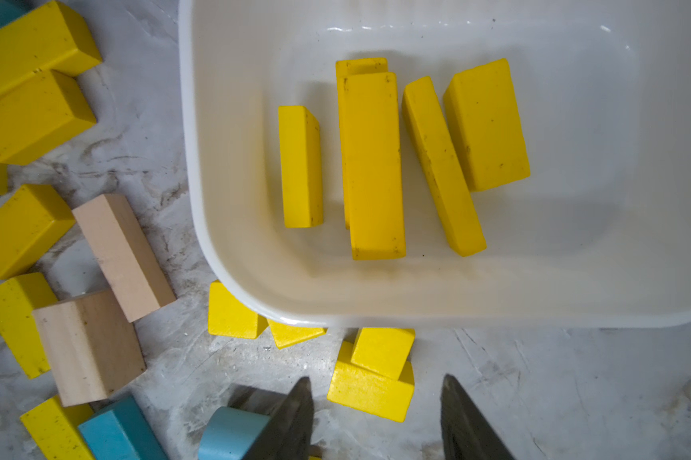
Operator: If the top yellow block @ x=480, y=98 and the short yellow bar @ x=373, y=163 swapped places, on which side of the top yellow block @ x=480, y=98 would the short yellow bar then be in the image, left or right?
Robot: right
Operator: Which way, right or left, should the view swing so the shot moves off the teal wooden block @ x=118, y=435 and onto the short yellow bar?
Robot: right
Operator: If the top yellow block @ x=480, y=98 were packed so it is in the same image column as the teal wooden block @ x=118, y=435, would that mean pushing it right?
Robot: no
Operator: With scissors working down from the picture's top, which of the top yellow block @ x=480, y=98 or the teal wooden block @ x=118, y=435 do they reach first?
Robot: the top yellow block
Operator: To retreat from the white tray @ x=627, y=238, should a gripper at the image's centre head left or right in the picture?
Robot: left
